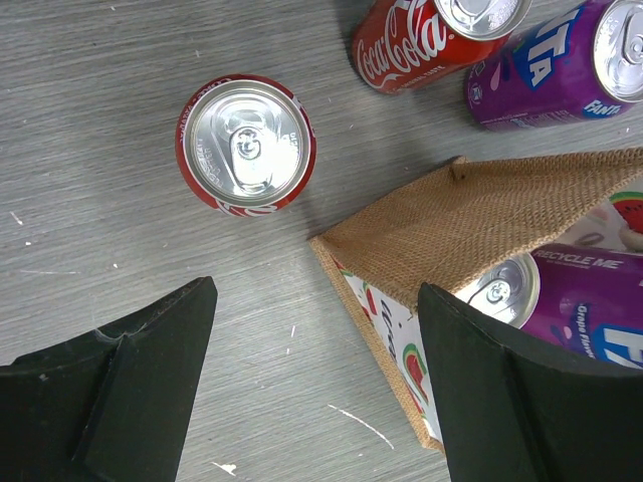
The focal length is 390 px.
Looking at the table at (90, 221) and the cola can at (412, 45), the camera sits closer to the cola can.
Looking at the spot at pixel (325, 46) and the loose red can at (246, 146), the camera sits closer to the loose red can at (246, 146).
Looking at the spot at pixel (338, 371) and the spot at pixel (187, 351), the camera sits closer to the spot at pixel (187, 351).
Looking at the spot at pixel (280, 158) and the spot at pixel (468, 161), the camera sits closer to the spot at pixel (280, 158).
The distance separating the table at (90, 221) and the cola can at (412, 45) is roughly 231 mm.
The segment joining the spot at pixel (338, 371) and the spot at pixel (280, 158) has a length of 212 mm.
